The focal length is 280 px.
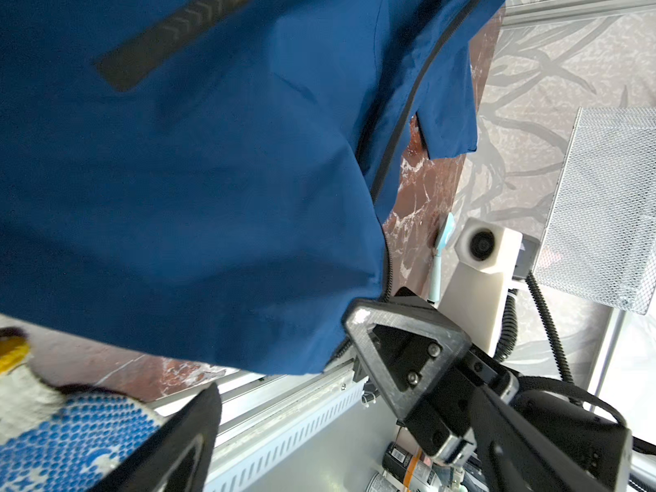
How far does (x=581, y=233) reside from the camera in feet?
1.89

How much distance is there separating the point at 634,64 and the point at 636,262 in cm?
39.9

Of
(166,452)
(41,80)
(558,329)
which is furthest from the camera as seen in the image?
(558,329)

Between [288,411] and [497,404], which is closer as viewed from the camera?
[497,404]

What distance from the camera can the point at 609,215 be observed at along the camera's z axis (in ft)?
1.80

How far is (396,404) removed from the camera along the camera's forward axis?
0.17 m

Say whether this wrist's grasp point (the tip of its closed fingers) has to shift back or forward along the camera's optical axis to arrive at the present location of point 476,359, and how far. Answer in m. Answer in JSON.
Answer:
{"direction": "forward", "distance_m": 0.081}

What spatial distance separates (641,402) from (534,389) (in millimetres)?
602

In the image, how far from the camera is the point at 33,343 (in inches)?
5.57

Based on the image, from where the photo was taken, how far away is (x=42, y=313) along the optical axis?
0.414 ft

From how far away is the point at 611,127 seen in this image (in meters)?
0.52

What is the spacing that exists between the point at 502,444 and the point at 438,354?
10.0 centimetres

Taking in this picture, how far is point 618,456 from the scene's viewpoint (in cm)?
15.6

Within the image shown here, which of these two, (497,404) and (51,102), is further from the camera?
(51,102)

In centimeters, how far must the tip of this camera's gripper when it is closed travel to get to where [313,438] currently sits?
34.9

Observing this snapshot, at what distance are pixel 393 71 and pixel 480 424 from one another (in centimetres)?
28.9

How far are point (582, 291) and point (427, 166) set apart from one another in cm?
43.3

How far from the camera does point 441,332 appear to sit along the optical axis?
0.545 ft

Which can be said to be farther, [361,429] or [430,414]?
[361,429]

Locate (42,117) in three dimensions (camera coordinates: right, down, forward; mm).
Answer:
(-111, -47, 115)

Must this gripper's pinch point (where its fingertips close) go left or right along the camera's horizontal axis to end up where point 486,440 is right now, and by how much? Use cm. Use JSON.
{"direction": "right", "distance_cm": 4.3}

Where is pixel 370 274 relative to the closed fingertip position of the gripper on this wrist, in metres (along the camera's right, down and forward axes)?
(0.020, -0.035, 0.069)

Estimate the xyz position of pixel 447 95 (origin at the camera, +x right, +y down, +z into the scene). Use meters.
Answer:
(0.188, -0.219, 0.417)

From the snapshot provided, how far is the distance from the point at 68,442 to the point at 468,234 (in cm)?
26.3

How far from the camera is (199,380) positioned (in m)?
0.22

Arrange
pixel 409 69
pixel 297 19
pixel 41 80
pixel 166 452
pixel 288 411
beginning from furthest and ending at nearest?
pixel 288 411 > pixel 409 69 > pixel 297 19 > pixel 41 80 > pixel 166 452

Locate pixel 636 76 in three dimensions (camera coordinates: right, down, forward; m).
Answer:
(0.661, -0.339, 0.548)
